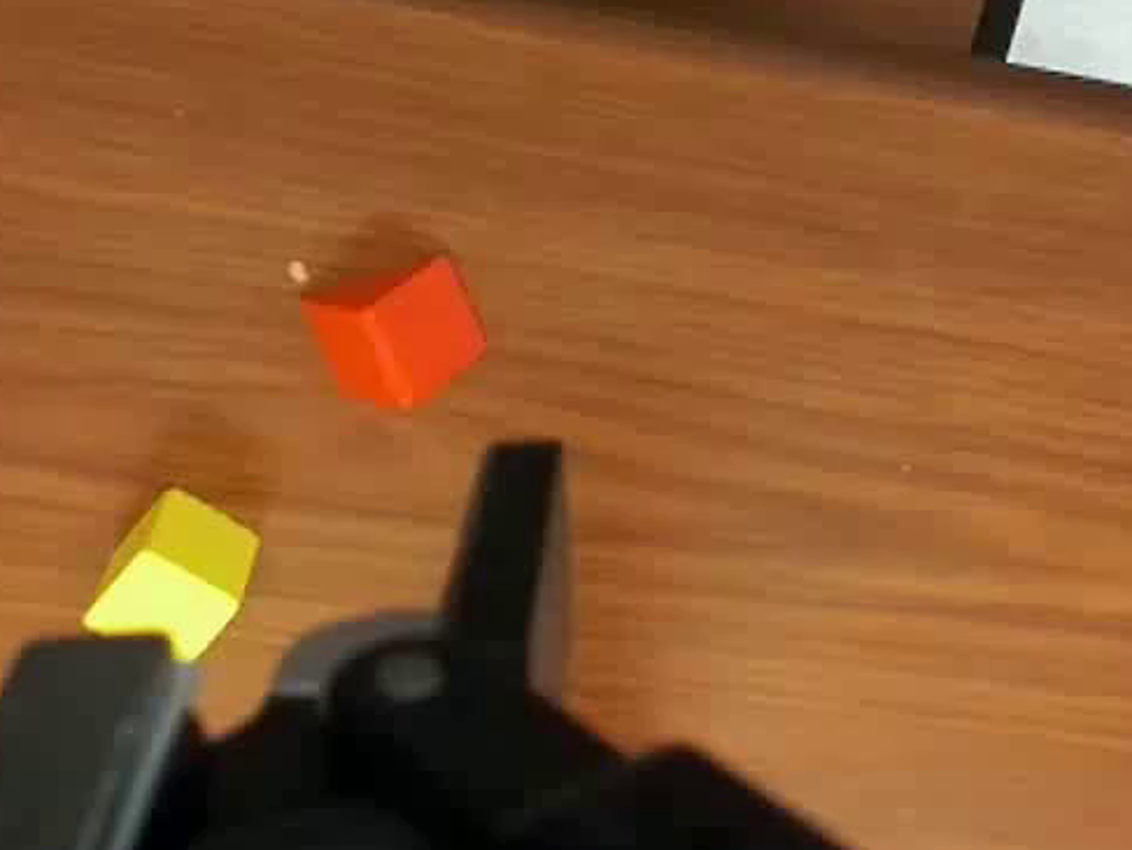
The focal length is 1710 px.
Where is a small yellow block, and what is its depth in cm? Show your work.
Location: (182, 557)
Endpoints: (117, 551), (234, 609)
Span in pixels = √((234 - 117)² + (609 - 551)²) = 131 px
Actual span ≈ 3.1 cm
Distance = focal length × actual span / span in pixels = 1710 × 3.1 / 131 = 40.5 cm
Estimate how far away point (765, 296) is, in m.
0.425
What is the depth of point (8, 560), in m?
0.456
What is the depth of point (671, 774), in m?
0.096
